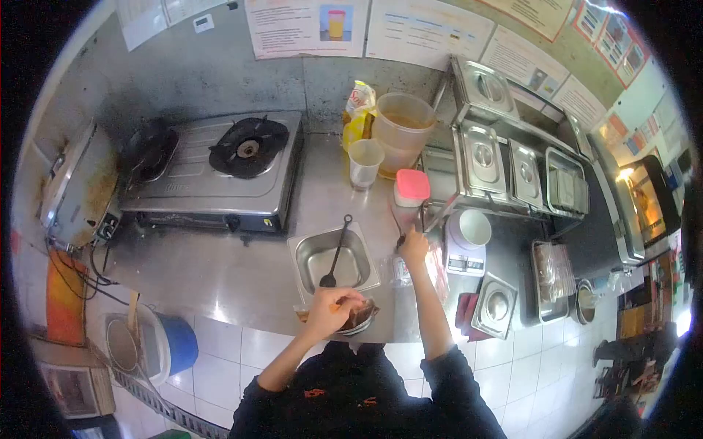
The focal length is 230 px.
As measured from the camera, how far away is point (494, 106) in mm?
383

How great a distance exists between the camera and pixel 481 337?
1.738ft

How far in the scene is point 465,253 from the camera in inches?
23.28

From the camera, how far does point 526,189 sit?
438mm

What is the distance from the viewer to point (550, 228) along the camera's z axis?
0.609 metres

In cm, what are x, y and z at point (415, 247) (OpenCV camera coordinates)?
(13.9, 3.9, 51.3)

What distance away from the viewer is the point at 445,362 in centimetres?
31.6

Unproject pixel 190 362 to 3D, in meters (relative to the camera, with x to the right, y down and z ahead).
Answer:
(-1.124, 0.892, 1.012)

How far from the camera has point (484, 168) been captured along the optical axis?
445 mm

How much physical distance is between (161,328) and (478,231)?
1457 millimetres

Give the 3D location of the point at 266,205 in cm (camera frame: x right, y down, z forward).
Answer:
(-21.9, -6.3, 51.9)

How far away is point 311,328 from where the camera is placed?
32.8 centimetres

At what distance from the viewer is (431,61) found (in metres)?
0.458

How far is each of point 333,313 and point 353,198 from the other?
18.64 inches
